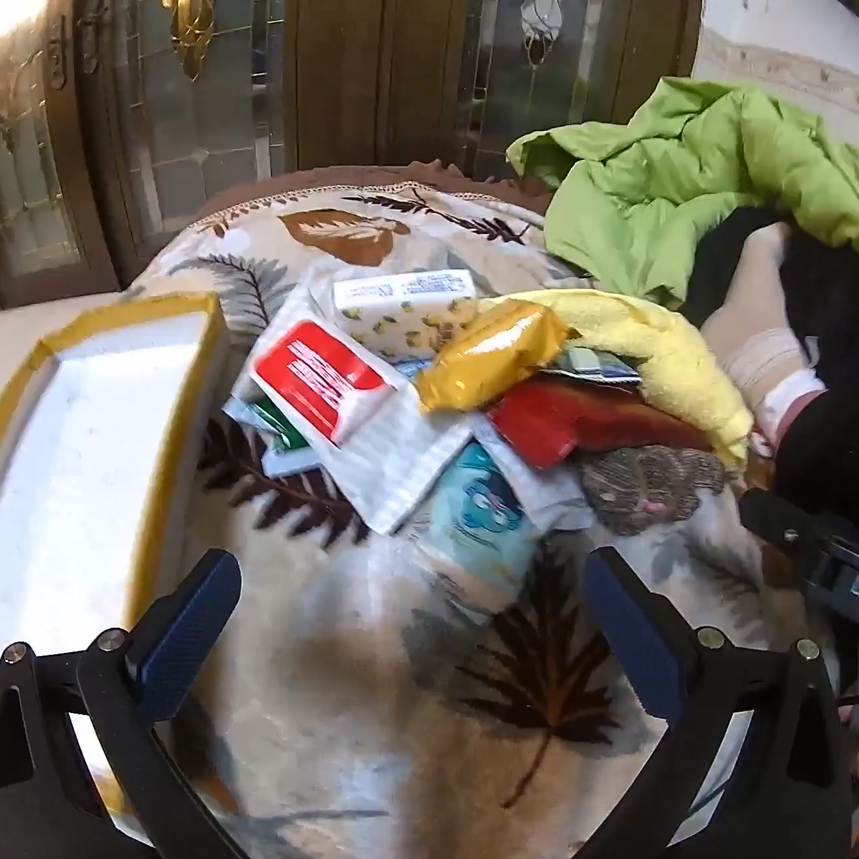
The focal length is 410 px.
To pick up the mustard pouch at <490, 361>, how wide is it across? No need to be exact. 4 cm
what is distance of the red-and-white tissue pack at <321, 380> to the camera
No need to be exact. 19 cm
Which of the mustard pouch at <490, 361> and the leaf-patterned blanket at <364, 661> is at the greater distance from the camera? The mustard pouch
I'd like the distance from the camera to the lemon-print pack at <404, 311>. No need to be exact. 20 cm
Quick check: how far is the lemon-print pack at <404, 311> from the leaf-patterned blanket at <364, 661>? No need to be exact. 16 cm
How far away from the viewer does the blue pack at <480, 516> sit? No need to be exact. 18 cm
